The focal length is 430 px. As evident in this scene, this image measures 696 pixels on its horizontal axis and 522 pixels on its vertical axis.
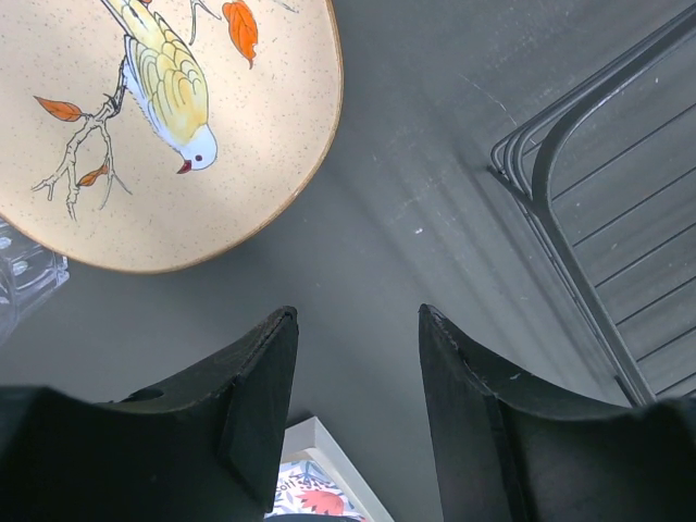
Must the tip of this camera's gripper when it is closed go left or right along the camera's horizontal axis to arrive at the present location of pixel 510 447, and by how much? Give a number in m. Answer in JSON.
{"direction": "right", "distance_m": 0.021}

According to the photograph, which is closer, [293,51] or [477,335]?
[293,51]

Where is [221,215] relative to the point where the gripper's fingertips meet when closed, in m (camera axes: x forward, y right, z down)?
(0.073, -0.070, -0.043)

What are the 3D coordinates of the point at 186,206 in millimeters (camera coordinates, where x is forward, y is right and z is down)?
(224, -89, -29)

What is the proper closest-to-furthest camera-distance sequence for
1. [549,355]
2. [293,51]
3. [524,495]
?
1. [524,495]
2. [293,51]
3. [549,355]

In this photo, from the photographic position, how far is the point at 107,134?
0.215 m

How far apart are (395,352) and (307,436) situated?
0.251 feet

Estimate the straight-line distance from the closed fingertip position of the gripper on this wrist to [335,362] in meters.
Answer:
0.135

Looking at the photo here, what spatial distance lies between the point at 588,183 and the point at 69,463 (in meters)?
0.266

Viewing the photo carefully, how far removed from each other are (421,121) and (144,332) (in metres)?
0.209

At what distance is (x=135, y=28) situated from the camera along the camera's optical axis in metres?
0.201

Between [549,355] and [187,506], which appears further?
[549,355]

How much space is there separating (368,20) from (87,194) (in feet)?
0.559

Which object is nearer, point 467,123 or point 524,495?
point 524,495

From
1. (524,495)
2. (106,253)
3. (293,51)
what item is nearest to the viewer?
(524,495)

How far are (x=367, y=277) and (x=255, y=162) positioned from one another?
0.304 ft

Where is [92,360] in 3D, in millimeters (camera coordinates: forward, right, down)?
(271, -168, 64)

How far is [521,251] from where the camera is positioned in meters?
0.254

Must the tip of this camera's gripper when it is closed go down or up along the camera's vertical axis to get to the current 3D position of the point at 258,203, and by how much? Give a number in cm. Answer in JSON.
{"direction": "up", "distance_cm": 4.9}

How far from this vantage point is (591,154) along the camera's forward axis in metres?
0.236

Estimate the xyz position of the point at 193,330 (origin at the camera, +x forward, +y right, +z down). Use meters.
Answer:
(0.265, -0.101, 0.043)

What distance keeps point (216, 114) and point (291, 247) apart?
8.2cm

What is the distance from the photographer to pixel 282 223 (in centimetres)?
24.4

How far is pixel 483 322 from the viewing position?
269mm

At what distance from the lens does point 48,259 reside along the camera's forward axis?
0.232 metres

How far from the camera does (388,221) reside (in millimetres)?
245

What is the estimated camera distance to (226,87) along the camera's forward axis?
209 millimetres
